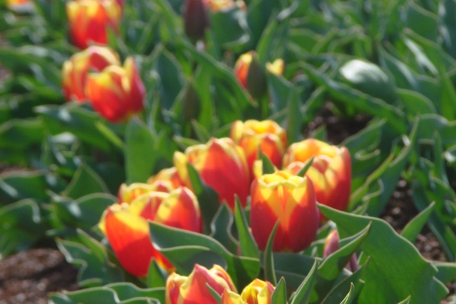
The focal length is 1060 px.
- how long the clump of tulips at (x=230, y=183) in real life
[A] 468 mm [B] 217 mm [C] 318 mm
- [B] 217 mm
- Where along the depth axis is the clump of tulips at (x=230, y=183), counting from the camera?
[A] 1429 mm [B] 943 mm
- [B] 943 mm
